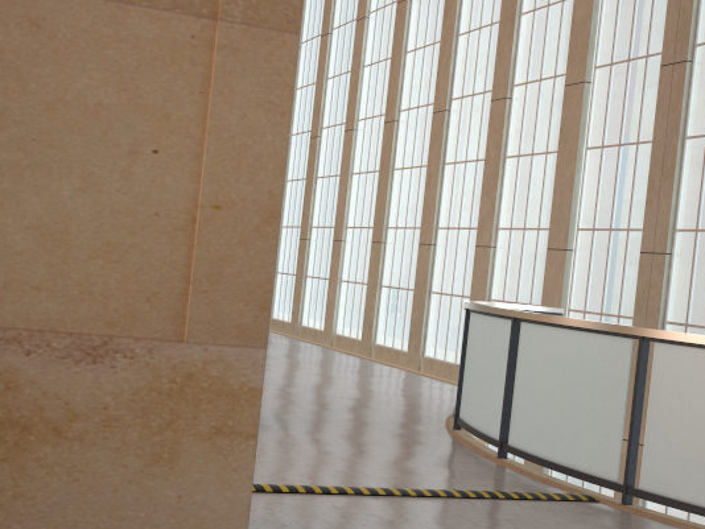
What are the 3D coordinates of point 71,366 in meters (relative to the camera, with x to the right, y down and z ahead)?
(-1.73, 0.63, 7.20)

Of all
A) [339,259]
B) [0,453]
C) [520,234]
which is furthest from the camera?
[339,259]

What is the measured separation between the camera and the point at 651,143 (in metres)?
22.0

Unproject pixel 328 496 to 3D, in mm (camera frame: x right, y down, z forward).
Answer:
(-217, 2069, 10363)

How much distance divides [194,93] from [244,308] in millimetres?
1412

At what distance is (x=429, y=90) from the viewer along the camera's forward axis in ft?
104

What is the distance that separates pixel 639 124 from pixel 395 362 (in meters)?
11.6

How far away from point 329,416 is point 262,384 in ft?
28.1

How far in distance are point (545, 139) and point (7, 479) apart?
66.0ft

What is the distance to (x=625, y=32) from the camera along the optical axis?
23.3 meters

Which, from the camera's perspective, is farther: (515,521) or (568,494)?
(568,494)

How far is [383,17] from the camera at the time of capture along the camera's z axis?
116ft

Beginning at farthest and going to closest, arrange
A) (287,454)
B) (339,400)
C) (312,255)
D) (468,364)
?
1. (312,255)
2. (339,400)
3. (468,364)
4. (287,454)

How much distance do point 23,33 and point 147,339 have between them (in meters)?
2.01

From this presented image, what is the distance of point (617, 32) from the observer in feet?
77.3

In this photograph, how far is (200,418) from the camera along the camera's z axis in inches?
295

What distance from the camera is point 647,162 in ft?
72.6

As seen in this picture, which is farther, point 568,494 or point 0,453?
point 568,494

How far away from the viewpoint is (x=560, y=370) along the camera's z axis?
12532mm

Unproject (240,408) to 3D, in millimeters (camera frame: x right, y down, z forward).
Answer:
(-726, 938, 7599)

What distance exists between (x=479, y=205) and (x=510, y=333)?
1445 centimetres

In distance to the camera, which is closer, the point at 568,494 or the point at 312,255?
the point at 568,494

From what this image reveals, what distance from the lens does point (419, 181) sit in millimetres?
31728
